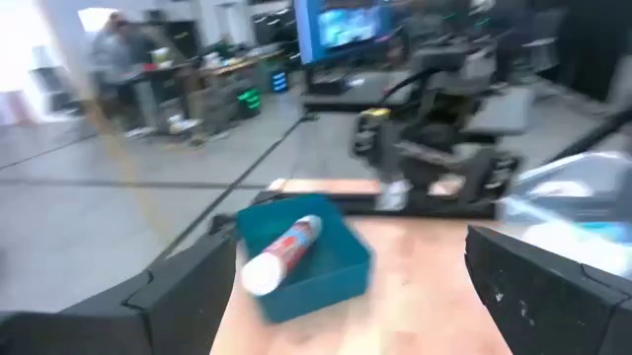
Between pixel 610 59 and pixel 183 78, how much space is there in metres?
4.73

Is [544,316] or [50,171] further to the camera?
[50,171]

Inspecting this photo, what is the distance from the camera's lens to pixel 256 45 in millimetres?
5213

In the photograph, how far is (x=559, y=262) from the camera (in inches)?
2.92

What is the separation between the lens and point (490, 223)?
24.48 inches

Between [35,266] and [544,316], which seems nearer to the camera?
[544,316]

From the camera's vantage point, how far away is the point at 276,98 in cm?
588.9

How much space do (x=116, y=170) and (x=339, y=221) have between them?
3745 millimetres

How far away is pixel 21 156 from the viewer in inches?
159.64

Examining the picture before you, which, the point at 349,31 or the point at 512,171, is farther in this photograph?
the point at 349,31

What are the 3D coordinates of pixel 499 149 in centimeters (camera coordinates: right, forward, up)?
(19.1, 33.7, 3.3)

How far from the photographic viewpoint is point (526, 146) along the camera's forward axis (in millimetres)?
2901

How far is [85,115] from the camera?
4.93 metres

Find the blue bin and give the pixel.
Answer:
(307, 260)

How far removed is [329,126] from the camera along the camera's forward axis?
4.19m

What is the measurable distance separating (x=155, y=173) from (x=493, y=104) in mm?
3228

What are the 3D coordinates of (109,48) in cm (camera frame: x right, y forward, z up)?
(-251.8, 379.9, 158.7)

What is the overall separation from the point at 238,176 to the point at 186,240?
103.0 centimetres
